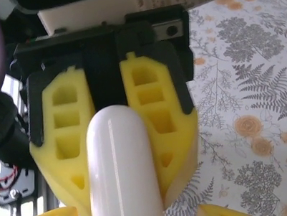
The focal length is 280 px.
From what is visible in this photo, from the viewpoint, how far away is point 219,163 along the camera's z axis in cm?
41.2

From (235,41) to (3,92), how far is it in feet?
1.448

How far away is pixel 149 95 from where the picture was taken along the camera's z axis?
11.8cm

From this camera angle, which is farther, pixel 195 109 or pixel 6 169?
pixel 6 169

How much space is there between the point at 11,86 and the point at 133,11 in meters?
0.595

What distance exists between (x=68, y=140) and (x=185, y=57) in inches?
3.29

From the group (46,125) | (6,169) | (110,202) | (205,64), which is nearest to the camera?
(110,202)

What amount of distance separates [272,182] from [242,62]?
9.41 inches

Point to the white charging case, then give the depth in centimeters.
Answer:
(121,192), 8.3 centimeters

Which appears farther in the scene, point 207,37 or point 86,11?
point 207,37

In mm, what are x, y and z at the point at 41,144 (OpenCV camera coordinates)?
(-40, 14, 108)

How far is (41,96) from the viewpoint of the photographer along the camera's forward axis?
0.120 meters

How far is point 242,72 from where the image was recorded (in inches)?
20.04

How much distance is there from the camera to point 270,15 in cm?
58.8

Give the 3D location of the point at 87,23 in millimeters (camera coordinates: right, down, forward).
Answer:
(-30, -45, 150)

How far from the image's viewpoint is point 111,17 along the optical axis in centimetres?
15.2

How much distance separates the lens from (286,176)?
375 millimetres

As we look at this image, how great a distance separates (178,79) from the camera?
0.390ft
